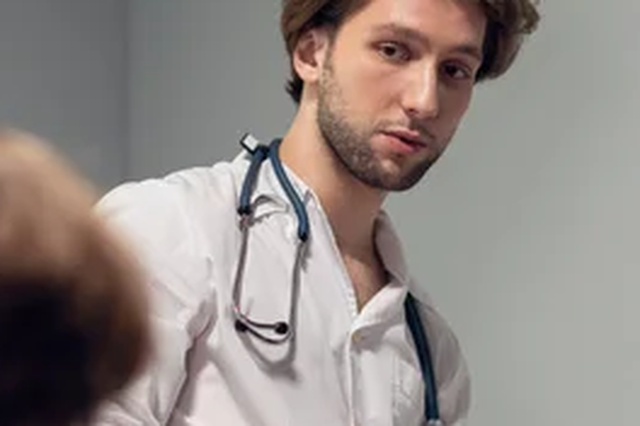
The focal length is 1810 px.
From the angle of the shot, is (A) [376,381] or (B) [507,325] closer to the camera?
(A) [376,381]

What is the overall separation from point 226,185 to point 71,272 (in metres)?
1.27

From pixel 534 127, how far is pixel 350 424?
815mm

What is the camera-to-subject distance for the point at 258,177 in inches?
80.8

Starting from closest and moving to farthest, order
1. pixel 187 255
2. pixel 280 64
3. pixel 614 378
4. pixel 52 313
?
1. pixel 52 313
2. pixel 187 255
3. pixel 614 378
4. pixel 280 64

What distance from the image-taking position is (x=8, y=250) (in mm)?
741

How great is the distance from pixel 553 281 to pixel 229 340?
782mm

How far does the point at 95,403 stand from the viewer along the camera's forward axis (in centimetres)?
80

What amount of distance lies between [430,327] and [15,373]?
145 centimetres

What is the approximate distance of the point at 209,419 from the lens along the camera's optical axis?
6.12ft

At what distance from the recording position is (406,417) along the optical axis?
2.04m

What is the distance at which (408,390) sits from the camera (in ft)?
6.70

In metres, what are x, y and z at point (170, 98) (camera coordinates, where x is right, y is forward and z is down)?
(-0.27, 3.25, -0.21)

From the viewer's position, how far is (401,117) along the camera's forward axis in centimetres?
206

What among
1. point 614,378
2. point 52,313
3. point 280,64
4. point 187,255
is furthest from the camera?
point 280,64

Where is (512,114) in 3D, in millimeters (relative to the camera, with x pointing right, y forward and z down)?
(283, 2662, -144)

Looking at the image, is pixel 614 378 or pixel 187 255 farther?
pixel 614 378

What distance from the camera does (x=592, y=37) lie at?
2564 millimetres

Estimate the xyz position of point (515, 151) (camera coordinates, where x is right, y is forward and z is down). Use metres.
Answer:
(0.29, 2.65, -0.09)

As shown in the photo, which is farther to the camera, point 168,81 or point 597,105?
point 168,81

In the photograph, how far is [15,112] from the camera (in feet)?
10.4

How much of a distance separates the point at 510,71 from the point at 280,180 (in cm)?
73

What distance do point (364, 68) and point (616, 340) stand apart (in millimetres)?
608
